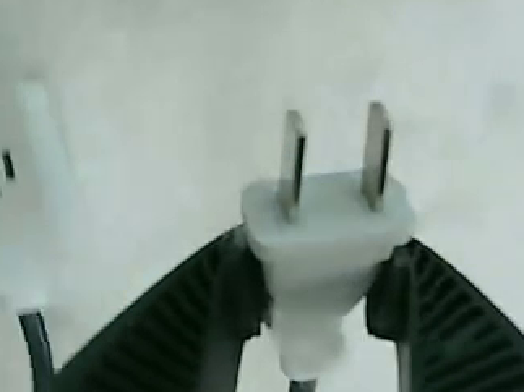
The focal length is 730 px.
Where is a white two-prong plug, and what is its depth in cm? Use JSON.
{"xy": [322, 232], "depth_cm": 12.3}
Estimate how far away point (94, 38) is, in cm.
18.6
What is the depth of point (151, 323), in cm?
10.4
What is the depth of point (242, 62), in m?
0.195
